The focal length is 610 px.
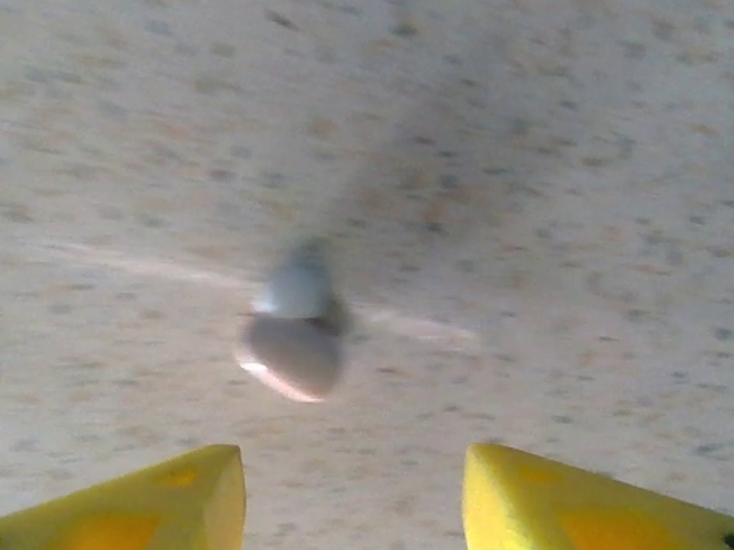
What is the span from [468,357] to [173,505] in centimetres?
7.2

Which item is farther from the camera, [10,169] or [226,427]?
[226,427]

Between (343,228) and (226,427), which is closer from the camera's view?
(343,228)

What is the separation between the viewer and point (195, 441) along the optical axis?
0.143 m

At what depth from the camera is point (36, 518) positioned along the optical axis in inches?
2.66

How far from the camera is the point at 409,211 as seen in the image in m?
0.116

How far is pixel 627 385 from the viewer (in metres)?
0.127

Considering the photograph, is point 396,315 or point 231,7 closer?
point 231,7

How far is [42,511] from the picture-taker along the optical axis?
0.227 feet

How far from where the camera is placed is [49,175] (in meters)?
0.118

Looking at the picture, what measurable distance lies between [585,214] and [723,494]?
0.074 metres

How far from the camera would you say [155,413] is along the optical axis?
0.462 feet

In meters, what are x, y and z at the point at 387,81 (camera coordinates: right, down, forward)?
(0.004, -0.034, 0.106)

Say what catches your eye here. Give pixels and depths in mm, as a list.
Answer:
- small blurred earbud [296,337]: 128 mm

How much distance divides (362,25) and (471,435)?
0.088m

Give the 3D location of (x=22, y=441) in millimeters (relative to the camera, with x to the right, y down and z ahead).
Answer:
(-85, 41, 148)

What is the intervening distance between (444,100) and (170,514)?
0.078 meters

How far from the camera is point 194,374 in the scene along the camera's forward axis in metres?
0.135
